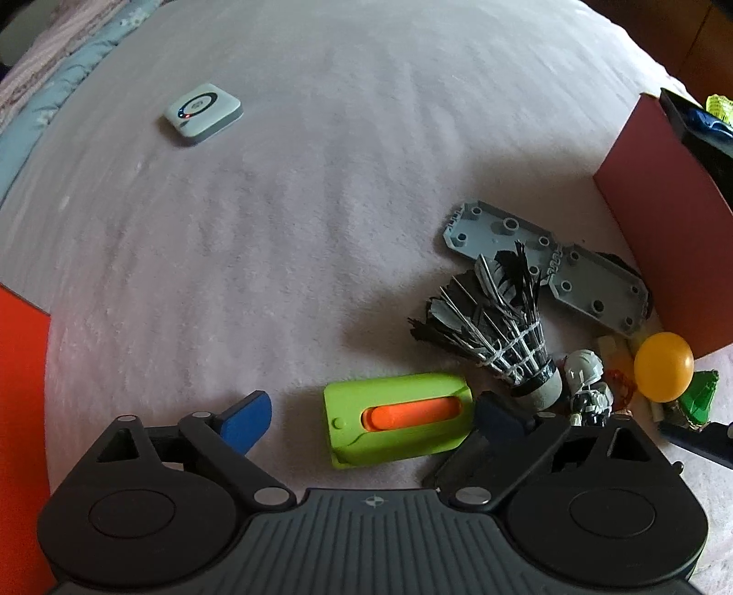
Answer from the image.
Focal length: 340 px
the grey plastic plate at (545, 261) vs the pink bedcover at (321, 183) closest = the grey plastic plate
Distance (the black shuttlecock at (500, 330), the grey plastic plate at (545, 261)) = 6.7 cm
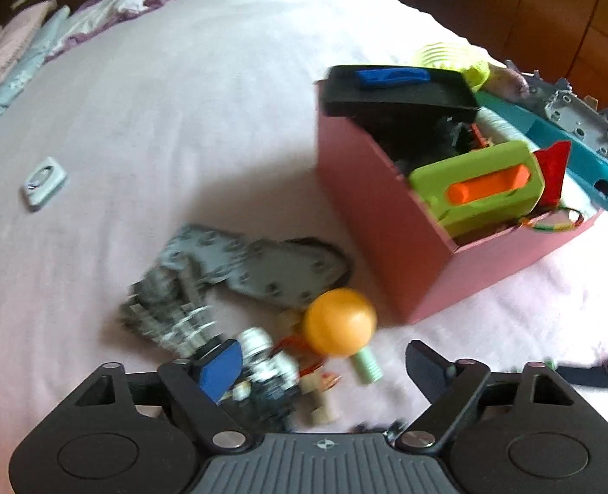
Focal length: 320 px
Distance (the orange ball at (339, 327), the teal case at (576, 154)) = 20.2 cm
